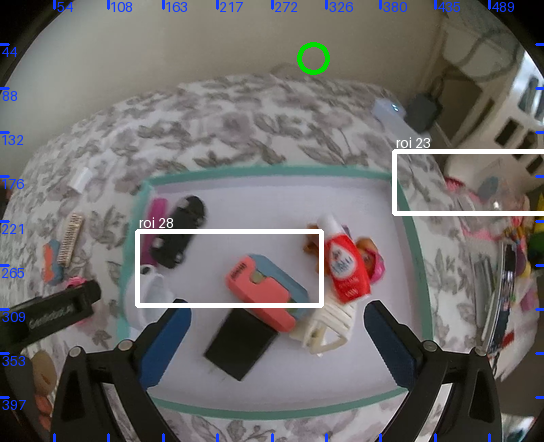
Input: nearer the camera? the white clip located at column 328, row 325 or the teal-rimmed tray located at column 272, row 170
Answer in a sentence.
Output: In the depth comparison of the white clip located at column 328, row 325 and the teal-rimmed tray located at column 272, row 170, the closer one is the white clip.
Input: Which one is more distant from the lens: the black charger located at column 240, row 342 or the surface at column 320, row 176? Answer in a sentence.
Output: Between the black charger located at column 240, row 342 and the surface at column 320, row 176, the greater distance from the camera belongs to the surface at column 320, row 176.
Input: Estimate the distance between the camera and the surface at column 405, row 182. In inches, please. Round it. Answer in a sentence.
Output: The surface at column 405, row 182 is at a depth of 10 inches.
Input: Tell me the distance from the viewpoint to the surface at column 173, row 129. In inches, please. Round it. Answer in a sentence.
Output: From the viewpoint of this photo, the surface at column 173, row 129 is 11 inches away.
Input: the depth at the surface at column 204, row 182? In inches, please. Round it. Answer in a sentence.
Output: Looking through the camera, the surface at column 204, row 182 is about 9 inches away.
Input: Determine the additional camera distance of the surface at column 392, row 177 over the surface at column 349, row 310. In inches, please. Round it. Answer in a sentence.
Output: The depth gap between the surface at column 349, row 310 and the farther surface at column 392, row 177 is 3 inches.
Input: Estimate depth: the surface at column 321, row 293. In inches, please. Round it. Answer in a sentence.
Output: In camera coordinates, the surface at column 321, row 293 has a depth of 7 inches.
